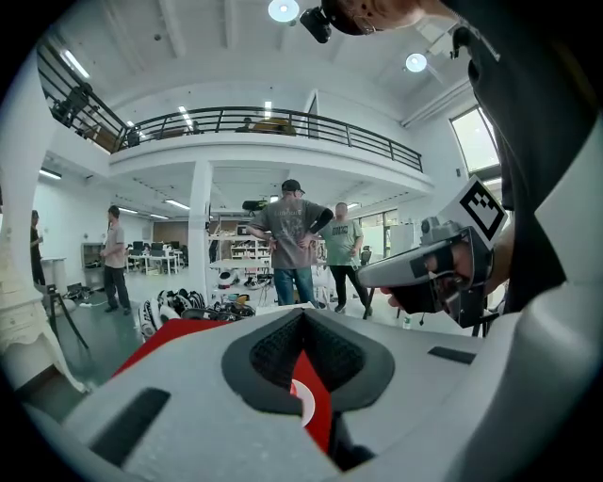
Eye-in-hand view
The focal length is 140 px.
Say whether the point at <388, 134> is located less than 6.5 meters from the camera that shot this.
1) Yes
2) No
-> 1
From the point at <288, 219>, how far is the point at <388, 134>?
1) 2.07 meters
2) 4.31 meters
-> 2
Estimate the camera's range to the point at <238, 288>.
1) 1.32 meters
2) 2.09 meters
3) 0.83 meters
-> 2
How far away does the point at <288, 219> sit from the point where this was shot?
1) 2.55 meters
2) 1.28 meters
-> 2
Estimate the distance between the camera and the point at <415, 203>.
1) 3.72 meters
2) 2.17 meters
3) 1.27 meters
-> 1
Taking 1.7 meters as the threshold, is the point at <372, 150> beyond it from the camera?
1) Yes
2) No
-> 1
what is distance of the point at <387, 144> to the camera
1) 13.10 meters
2) 6.25 meters
3) 2.98 meters
-> 3
How far does the camera sit from the point at <356, 130>?
1) 1.87 meters
2) 2.74 meters
-> 2
